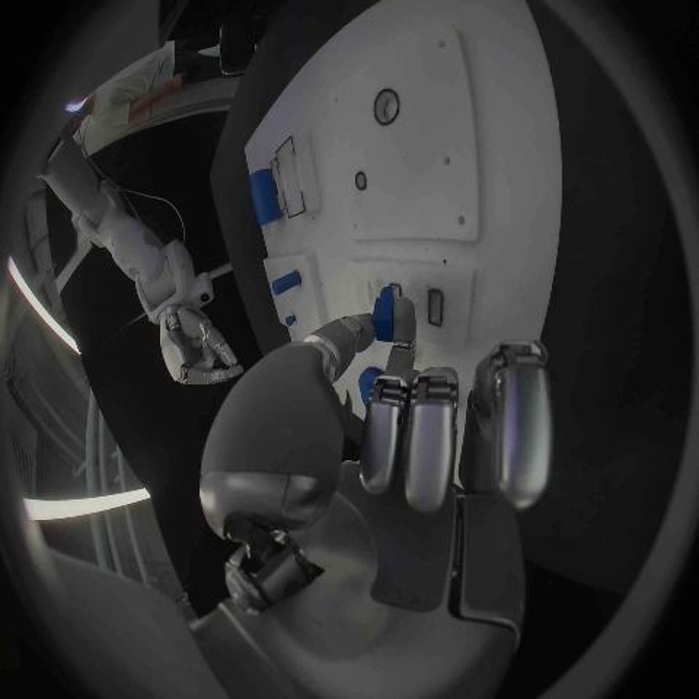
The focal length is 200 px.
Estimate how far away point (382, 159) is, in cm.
11.1
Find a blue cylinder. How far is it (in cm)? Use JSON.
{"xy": [262, 188], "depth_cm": 19.8}
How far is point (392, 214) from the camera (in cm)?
12.6
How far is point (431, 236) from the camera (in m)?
0.11
